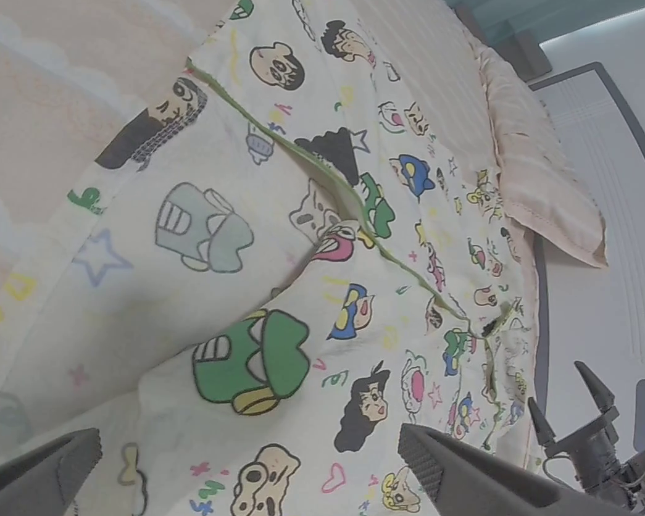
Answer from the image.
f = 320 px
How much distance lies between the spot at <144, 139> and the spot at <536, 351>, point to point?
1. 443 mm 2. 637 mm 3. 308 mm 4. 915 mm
4
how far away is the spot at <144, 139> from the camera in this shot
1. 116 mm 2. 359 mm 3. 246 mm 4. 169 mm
1
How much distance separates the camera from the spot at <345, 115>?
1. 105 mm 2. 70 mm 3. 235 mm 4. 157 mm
3
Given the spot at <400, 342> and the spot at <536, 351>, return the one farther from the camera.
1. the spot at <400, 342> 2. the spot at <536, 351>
2
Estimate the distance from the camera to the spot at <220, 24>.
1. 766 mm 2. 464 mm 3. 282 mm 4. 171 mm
4
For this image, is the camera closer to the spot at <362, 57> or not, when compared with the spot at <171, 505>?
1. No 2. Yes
1
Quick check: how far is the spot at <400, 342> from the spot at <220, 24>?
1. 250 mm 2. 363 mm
1
